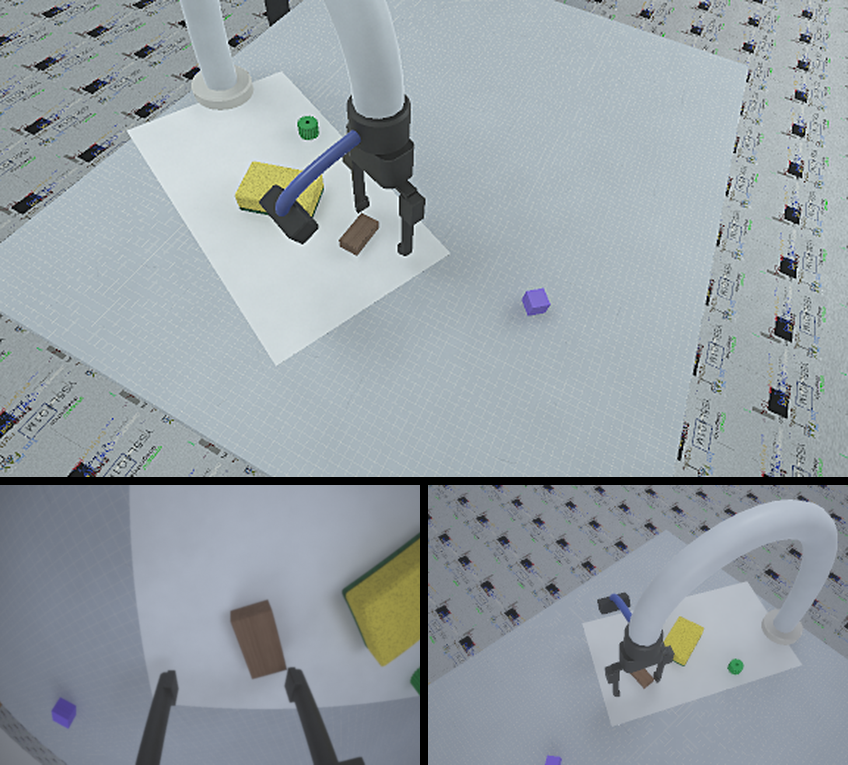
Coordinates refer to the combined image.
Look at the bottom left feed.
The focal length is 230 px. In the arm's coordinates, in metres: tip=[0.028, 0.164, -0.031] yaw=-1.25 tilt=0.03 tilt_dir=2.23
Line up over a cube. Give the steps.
Cube: pixel (64, 713)
Spot straight below the gripper: (231, 660)
Error right in the image ≈ -0.187 m
Error up in the image ≈ -0.072 m
Image right, in the arm's axes = (cos(yaw), sin(yaw)) = (cos(-1.25), sin(-1.25)) = (0.315, -0.949)
Image up, in the arm's axes = (-sin(yaw), cos(yaw)) = (0.949, 0.315)
Move = error right · image right + error up · image up = -0.187 · (0.315, -0.949) + (-0.072) · (0.949, 0.315) = (-0.127, 0.155) m
Goal = tip + move = (0.028, 0.164) + (-0.127, 0.155) = (-0.099, 0.319) m
Length of the move = √((-0.127)² + 0.155²) = 0.200 m
Lined up already (within 0.02 m)? 0.200 ≥ 0.02, so no
